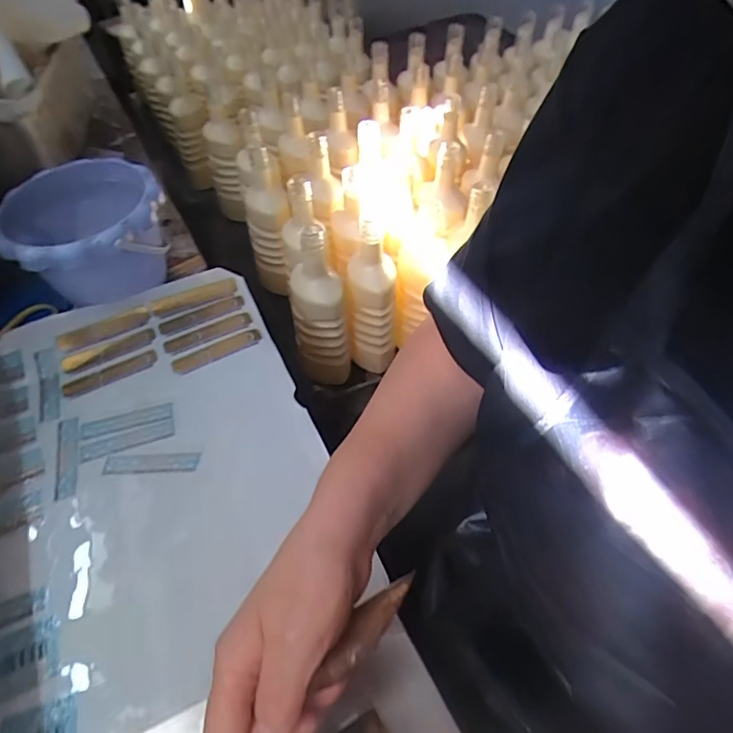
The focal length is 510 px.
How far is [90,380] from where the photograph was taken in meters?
0.508

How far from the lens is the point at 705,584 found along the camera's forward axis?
0.220 meters

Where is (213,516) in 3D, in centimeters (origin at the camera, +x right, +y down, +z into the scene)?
(-12.6, 12.4, 42.5)

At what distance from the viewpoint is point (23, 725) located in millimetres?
334

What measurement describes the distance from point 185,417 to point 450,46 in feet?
3.216

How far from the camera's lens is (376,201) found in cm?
84.8

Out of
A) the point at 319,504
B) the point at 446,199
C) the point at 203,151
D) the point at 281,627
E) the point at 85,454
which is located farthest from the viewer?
the point at 203,151

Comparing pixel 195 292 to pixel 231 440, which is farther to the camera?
pixel 195 292

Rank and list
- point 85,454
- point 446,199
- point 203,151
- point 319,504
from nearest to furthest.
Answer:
point 319,504, point 85,454, point 446,199, point 203,151

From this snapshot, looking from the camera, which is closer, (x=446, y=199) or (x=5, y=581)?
(x=5, y=581)

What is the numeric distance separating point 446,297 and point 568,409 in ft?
0.490

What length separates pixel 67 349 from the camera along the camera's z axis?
1.705 ft

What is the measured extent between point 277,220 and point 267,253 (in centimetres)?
8.4

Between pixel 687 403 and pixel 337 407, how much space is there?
63.9 cm

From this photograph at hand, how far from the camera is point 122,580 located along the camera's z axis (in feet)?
1.275

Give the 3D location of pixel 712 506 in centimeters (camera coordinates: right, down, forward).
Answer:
(14.1, 5.7, 21.0)

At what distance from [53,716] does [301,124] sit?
2.780 ft

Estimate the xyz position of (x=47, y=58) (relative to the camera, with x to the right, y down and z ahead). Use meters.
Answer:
(-0.420, -0.406, 0.677)

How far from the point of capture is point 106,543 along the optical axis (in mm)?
402

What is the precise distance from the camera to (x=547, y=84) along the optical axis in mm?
1033

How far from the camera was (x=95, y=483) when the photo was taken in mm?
434

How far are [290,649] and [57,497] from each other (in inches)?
11.32

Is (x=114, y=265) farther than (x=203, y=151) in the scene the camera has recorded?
No
